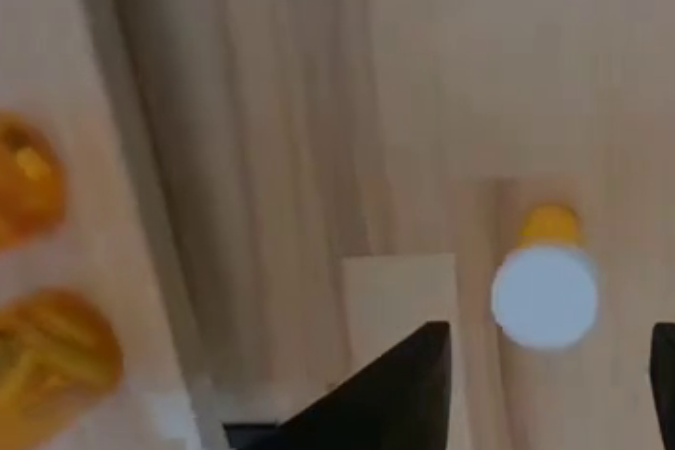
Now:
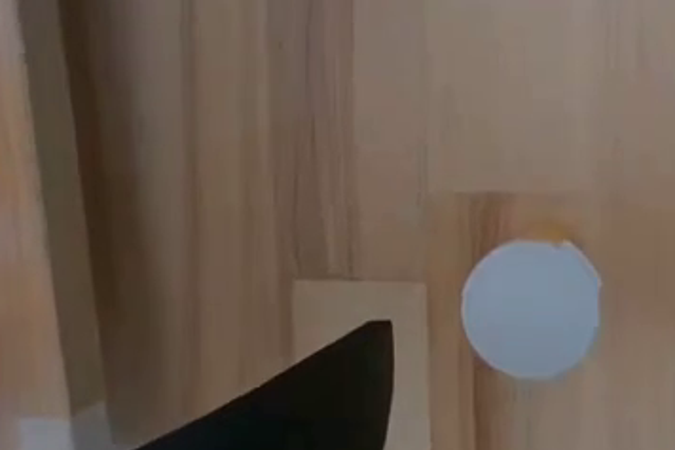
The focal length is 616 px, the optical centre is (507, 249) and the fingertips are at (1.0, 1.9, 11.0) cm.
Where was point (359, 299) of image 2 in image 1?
[398, 271]
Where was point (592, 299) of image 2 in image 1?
[590, 285]
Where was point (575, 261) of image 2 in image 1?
[578, 263]
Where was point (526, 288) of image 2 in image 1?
[541, 285]
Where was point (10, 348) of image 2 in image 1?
[132, 340]
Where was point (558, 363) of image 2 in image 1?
[569, 336]
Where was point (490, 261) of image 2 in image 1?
[510, 263]
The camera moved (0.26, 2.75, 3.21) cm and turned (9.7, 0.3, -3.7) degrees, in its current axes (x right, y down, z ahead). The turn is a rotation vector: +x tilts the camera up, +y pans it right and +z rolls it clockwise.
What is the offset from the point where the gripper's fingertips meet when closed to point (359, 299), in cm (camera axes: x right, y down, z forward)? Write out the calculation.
Same point in image 1: (398, 271)
Lens distortion: small
Corrected for the turn = (398, 271) rotated by (-9.7, -0.3, 3.7) degrees = (388, 370)
Shift in y = 370 - 299 = 71 px
Pixels from centre = 370 - 249 = 121 px
Depth = (focal length × move down - pixels from centre × move ahead) / shift = (616 × 2.75 - 121 × 3.21) / 71 = (1694 - 388.41) / 71 = 1305.59 / 71 = 18.4 cm
Right of the camera = (x - centre x) × depth / focal length = (359 - 507) × 18.4 / 616 = -4.4 cm
Down from the camera = (y - centre y) × depth / focal length = (299 - 249) × 18.4 / 616 = 1.5 cm
Offset = (right, down, depth) - fingertips = (-4.4, 1.5, 18.4) - (1.0, 1.9, 11.0) = (-5.4, -0.4, 7.4) cm
Between the fingers? no
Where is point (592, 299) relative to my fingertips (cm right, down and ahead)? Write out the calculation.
Same point in image 1: (590, 285)
Lens distortion: small
Corrected for the turn = (590, 285) rotated by (-9.7, -0.3, 3.7) degrees = (583, 397)
Shift in y = 397 - 299 = 98 px
Pixels from centre = 397 - 249 = 148 px
Depth = (focal length × move down - pixels from centre × move ahead) / shift = (616 × 2.75 - 148 × 3.21) / 98 = (1694 - 475.08) / 98 = 1218.92 / 98 = 12.4 cm
Right of the camera = (x - centre x) × depth / focal length = (592 - 507) × 12.4 / 616 = 1.7 cm
Down from the camera = (y - centre y) × depth / focal length = (299 - 249) × 12.4 / 616 = 1.0 cm
Offset = (right, down, depth) - fingertips = (1.7, 1.0, 12.4) - (1.0, 1.9, 11.0) = (0.7, -0.9, 1.4) cm
Between the fingers? no
